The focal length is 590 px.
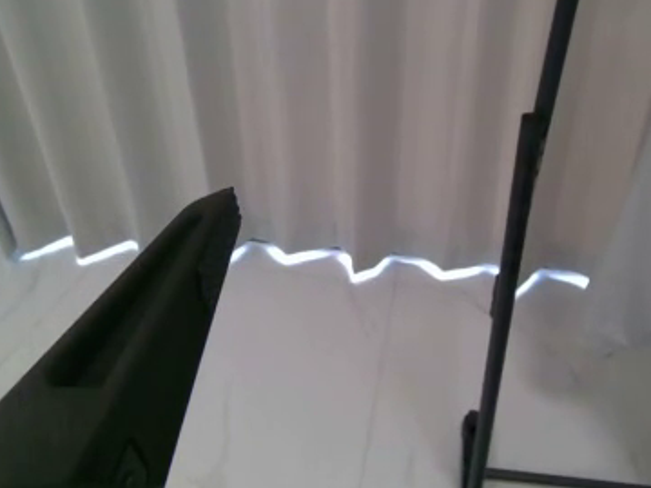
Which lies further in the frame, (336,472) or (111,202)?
(111,202)

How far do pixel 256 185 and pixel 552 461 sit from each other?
973mm

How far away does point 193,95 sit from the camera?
55.07 inches

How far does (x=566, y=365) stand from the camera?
1.29m

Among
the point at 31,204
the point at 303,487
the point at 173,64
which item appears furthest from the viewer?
the point at 31,204

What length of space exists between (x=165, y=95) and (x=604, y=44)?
3.290 ft

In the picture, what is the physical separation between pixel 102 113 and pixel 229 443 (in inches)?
31.92

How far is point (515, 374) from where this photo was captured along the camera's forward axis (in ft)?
4.21

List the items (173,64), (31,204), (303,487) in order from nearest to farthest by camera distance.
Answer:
(303,487) → (173,64) → (31,204)

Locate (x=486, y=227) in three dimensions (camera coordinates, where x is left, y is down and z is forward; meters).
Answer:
(-0.427, -0.042, 1.505)

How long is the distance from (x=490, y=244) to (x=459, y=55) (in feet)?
1.70

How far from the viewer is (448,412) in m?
1.22

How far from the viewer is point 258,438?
119.5 cm

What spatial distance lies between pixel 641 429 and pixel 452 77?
862mm

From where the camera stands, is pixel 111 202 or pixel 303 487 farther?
pixel 111 202

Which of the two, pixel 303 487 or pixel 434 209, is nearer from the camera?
pixel 303 487

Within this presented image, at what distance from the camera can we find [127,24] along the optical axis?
4.370ft

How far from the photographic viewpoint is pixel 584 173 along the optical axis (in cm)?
136.1

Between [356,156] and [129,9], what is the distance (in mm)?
589

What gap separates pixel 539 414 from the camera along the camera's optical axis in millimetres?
1197

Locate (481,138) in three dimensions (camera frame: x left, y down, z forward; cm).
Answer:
(-37.6, -25.2, 136.4)

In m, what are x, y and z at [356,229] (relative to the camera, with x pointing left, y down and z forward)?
(-0.086, -0.038, 1.544)

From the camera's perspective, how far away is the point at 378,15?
4.093ft
